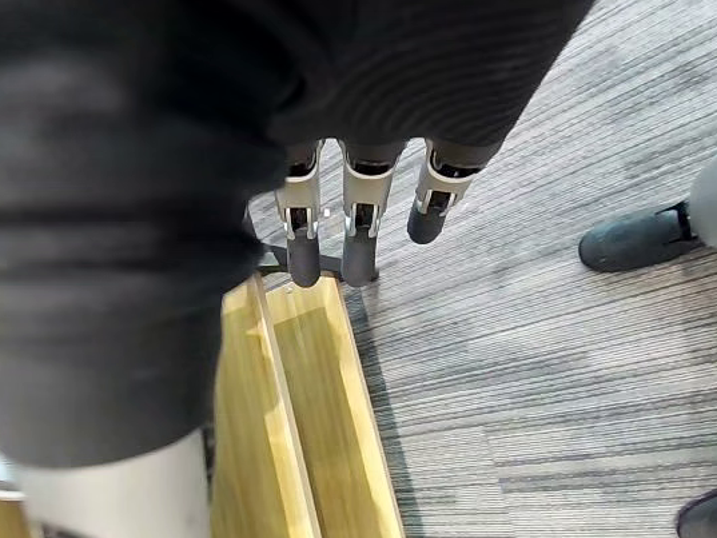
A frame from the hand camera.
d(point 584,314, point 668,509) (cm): 24.3
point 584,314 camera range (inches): 20.7
